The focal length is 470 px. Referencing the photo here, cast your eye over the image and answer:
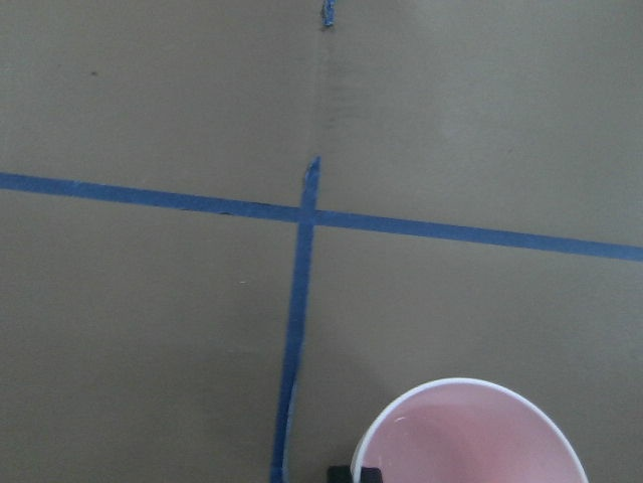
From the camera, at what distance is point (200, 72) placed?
30.0cm

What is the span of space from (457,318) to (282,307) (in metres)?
0.10

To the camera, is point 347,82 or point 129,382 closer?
point 129,382

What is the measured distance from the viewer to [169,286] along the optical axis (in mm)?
252

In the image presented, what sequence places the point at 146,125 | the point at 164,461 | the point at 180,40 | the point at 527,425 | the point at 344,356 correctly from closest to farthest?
the point at 527,425 → the point at 164,461 → the point at 344,356 → the point at 146,125 → the point at 180,40

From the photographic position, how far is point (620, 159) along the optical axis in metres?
0.32

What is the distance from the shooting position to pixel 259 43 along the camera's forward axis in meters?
0.31

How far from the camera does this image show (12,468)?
215 mm

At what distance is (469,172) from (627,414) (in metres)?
0.17

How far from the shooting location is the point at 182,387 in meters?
0.24

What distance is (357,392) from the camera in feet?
0.81

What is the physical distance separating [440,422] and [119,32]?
304 millimetres

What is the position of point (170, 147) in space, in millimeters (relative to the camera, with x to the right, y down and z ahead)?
(-91, -58, 280)

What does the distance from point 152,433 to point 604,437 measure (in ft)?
0.79

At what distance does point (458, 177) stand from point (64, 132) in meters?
0.24

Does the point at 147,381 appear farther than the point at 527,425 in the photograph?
Yes

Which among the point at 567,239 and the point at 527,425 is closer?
the point at 527,425

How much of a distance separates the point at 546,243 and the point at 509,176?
0.05 metres

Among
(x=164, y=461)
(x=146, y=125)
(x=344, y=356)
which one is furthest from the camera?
(x=146, y=125)

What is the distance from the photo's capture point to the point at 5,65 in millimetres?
283

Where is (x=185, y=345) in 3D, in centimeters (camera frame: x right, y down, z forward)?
(-7.1, 5.3, 24.3)

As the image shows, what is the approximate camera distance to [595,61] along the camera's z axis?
0.35 meters

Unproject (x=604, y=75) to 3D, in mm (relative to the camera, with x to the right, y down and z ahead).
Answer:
(212, -126, 349)
